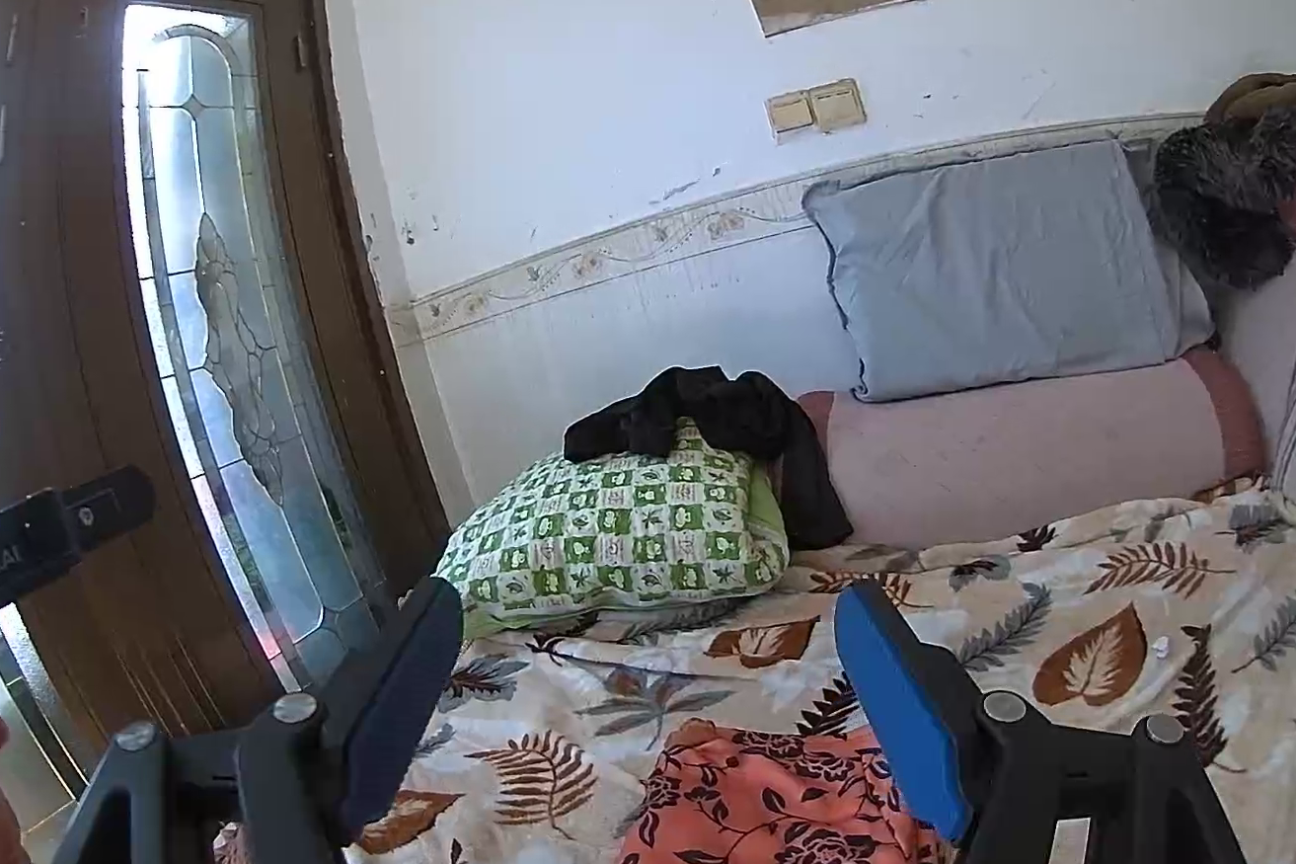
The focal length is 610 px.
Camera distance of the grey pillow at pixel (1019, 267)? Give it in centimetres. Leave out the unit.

79.5

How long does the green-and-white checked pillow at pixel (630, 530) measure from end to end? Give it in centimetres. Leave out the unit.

50.3

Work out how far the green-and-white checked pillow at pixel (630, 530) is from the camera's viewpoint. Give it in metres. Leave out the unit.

0.796

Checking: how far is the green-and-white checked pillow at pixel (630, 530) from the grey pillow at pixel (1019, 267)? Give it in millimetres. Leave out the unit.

715

